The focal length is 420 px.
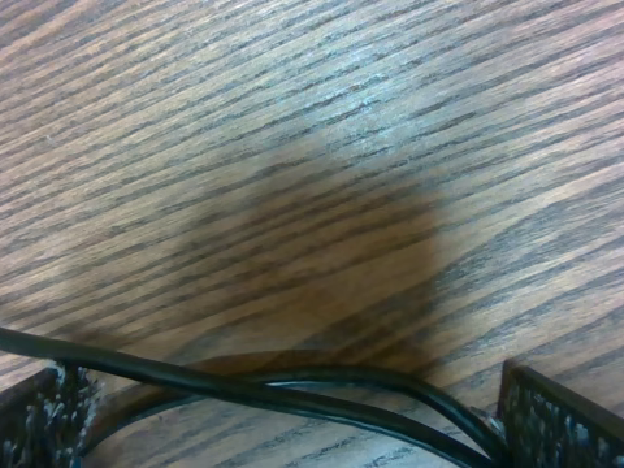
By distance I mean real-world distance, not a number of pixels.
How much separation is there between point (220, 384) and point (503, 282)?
71 millimetres

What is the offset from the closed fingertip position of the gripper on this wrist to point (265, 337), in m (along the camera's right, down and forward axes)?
(-0.008, -0.009, 0.008)

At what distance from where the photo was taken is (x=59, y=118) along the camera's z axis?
102 millimetres

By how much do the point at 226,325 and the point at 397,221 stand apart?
0.048 m

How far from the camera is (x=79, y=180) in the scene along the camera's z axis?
103 mm

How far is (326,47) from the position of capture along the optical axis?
97 millimetres

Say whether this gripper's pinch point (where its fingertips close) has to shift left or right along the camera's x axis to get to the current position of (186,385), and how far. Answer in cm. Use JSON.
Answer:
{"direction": "left", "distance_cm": 2.8}

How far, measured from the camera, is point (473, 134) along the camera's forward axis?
0.096 m

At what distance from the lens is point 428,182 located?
0.098 m

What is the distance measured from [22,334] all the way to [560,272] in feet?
0.436

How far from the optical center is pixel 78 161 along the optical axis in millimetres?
103

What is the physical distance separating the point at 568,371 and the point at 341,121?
7.8 cm

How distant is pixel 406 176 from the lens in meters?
0.098

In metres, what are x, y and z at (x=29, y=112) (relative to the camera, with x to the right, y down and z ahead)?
(-0.071, -0.030, 0.103)

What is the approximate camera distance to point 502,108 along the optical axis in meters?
0.095

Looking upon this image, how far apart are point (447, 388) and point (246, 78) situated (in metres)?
0.087

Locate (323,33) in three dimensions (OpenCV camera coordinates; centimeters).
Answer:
(0.3, -4.6, 9.7)

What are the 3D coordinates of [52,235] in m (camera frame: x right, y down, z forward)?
(-0.066, 0.000, 0.105)

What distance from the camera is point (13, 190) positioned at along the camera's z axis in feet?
0.343

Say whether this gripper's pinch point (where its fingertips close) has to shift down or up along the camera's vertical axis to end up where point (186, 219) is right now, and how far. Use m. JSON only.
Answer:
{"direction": "up", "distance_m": 0.038}

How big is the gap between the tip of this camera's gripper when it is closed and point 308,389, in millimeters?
9

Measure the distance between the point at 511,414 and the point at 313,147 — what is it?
73 millimetres
